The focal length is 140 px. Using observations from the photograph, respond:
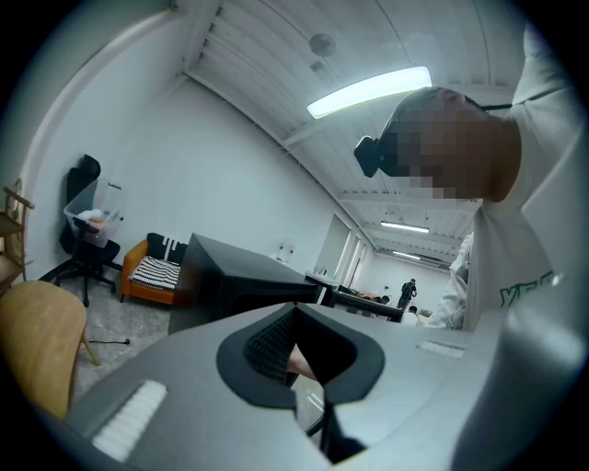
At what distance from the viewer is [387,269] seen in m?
4.632

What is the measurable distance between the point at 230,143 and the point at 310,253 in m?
2.631

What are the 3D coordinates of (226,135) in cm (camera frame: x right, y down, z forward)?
(-96.8, -142.8, 161.5)

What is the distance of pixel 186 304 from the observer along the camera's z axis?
0.972 feet

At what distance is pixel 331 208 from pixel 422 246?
3.582m

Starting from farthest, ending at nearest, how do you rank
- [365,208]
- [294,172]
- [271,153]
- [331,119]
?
[365,208]
[294,172]
[271,153]
[331,119]

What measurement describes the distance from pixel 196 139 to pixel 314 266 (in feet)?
10.965

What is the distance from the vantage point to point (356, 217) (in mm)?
4087

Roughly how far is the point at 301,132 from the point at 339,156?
2.638ft

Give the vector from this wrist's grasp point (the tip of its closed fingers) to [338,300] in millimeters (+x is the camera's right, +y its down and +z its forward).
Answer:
(142, 171, 336)

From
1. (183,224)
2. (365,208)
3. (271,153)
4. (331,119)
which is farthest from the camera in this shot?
(365,208)

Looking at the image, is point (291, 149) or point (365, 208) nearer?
point (291, 149)

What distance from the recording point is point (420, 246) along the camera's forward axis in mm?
3798

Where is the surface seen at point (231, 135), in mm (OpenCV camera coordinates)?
(-914, -1447, 1652)

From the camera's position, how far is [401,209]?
8.877 feet

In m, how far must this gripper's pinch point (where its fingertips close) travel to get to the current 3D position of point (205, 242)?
0.372

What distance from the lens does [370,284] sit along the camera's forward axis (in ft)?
15.967

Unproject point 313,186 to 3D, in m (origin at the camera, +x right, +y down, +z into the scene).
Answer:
(0.394, -1.064, 2.875)

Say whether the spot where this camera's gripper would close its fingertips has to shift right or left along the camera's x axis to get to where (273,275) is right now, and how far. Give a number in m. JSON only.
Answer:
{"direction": "left", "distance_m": 0.061}

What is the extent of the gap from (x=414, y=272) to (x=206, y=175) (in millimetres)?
6334

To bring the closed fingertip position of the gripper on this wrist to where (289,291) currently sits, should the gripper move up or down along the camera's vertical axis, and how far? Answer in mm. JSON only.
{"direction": "down", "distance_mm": 88}

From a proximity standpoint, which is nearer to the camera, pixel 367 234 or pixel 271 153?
pixel 271 153

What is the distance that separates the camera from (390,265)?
4.607m

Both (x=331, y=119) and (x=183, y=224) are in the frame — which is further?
(x=183, y=224)

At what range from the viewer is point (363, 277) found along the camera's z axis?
16.084 ft

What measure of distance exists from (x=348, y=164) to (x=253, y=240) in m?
2.110

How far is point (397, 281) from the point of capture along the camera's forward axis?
430.6cm
